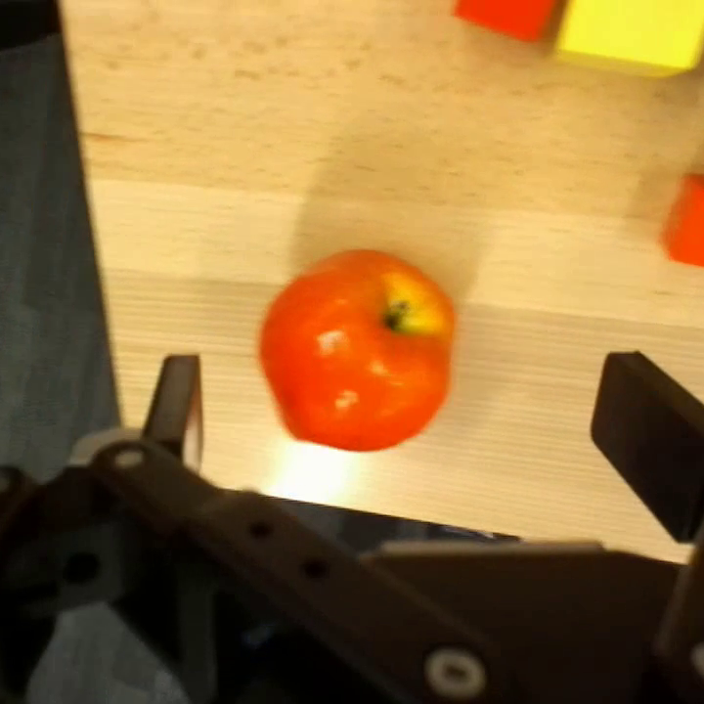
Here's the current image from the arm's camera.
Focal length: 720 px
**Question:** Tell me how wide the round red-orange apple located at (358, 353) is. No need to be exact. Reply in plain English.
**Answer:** 73 millimetres, roughly.

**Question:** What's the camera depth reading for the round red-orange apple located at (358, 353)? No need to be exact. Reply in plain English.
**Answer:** 253 millimetres, roughly.

